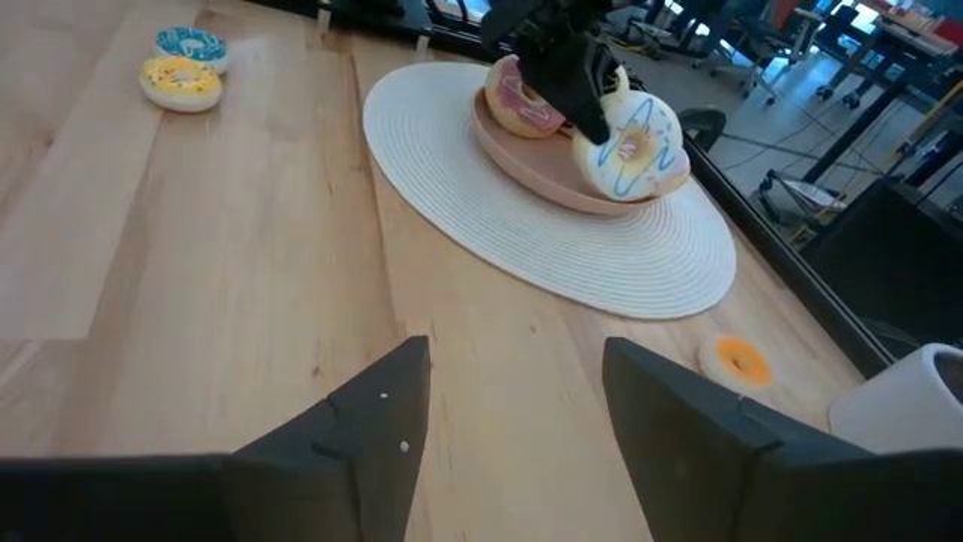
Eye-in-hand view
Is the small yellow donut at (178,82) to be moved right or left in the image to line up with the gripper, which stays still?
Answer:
Right
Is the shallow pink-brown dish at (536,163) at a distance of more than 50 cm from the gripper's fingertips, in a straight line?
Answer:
No
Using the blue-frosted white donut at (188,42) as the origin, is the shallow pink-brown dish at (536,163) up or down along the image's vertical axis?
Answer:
Down
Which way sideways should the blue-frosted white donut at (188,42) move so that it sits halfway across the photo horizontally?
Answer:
Right
